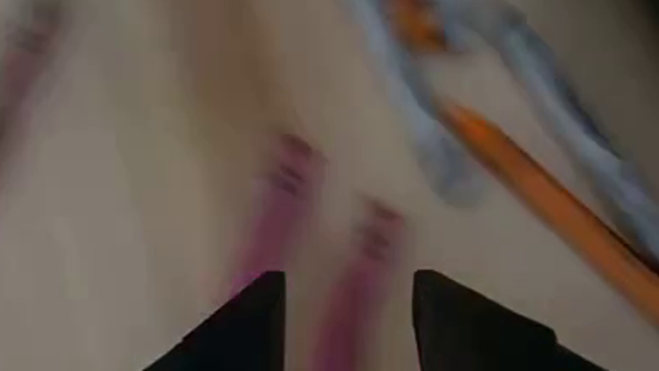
the spot at pixel <368, 48> range from camera (m):
0.163
the spot at pixel <368, 205> to the spot at pixel <172, 244> dist (m):
0.060
the spot at pixel <222, 160> z distance from camera (m):
0.166
the spot at pixel <172, 244> distance from viewpoint (m):
0.165
the spot at pixel <368, 205> depth from viewpoint (m):
0.157
camera depth of the spot at pixel <122, 248> (m):
0.167
